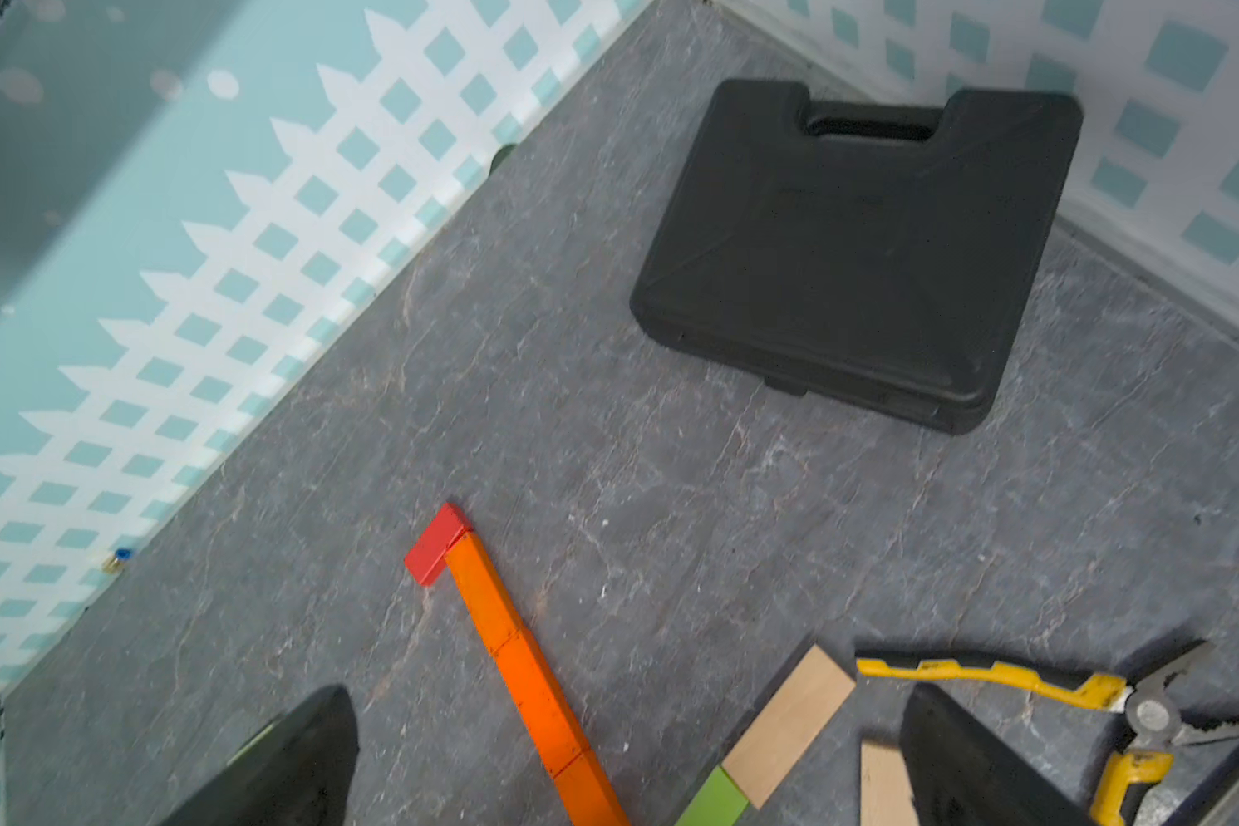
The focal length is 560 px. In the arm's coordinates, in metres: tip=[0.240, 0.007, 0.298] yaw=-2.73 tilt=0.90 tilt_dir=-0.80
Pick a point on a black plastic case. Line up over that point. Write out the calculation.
Black plastic case: at (856, 248)
Spot straight below the gripper: (821, 667)
Offset right in the image ≈ 0.050 m
Offset up in the image ≈ 0.226 m
Image right, in the arm's axes = (cos(yaw), sin(yaw)) = (cos(-2.73), sin(-2.73)) = (-0.916, -0.400)
Image up, in the arm's axes = (-sin(yaw), cos(yaw)) = (0.400, -0.916)
Move = offset right × image right + offset up × image up = 0.050 × (-0.916, -0.400) + 0.226 × (0.400, -0.916) = (0.045, -0.227) m
Goal = tip + move = (0.240, 0.007) + (0.045, -0.227) = (0.285, -0.220) m
Length of the move = √(0.045² + (-0.227)²) = 0.231 m
Lined up to begin with (within 0.02 m)? 0.231 ≥ 0.02, so no
